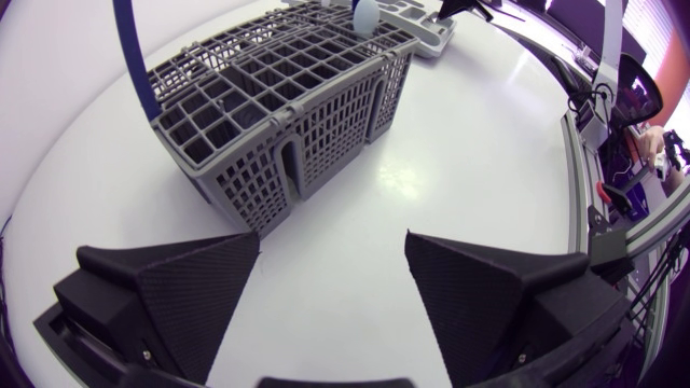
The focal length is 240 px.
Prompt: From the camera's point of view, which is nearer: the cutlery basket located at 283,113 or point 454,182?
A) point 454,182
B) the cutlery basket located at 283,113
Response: B

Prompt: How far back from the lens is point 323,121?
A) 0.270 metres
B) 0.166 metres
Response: B

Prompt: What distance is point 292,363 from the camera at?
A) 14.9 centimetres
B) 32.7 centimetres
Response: A

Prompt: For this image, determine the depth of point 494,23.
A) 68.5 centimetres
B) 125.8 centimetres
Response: A

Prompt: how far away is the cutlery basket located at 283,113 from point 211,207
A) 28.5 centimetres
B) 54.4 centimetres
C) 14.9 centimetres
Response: C

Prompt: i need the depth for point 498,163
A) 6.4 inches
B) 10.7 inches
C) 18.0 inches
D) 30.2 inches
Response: B

